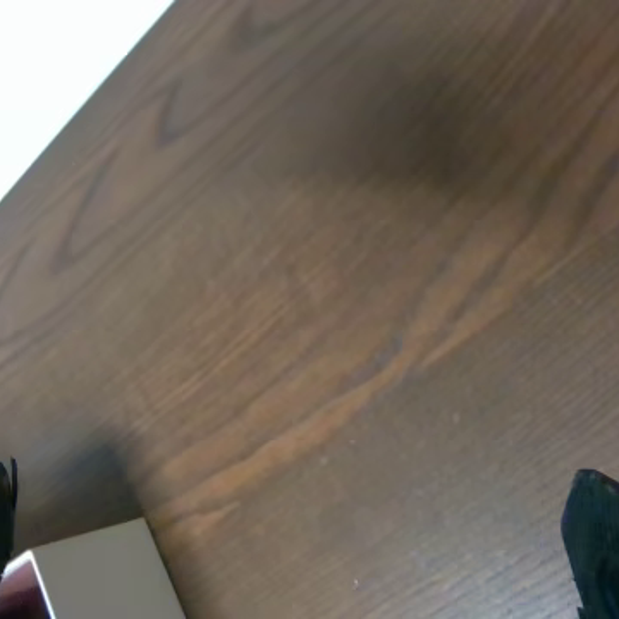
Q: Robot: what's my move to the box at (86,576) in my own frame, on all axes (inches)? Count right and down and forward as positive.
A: (-4.5, 7.7, 5.8)
